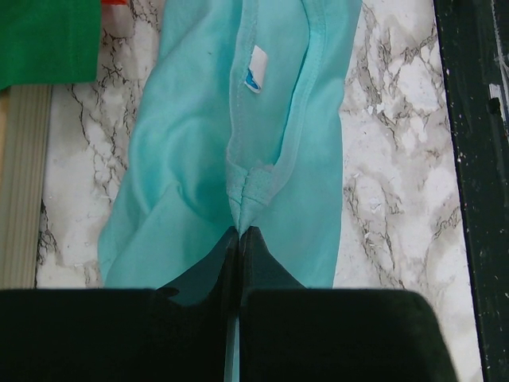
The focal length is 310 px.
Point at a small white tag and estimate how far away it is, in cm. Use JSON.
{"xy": [253, 81], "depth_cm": 21.9}
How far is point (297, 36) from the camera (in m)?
0.238
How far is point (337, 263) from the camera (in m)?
0.274
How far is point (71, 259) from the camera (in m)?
0.246
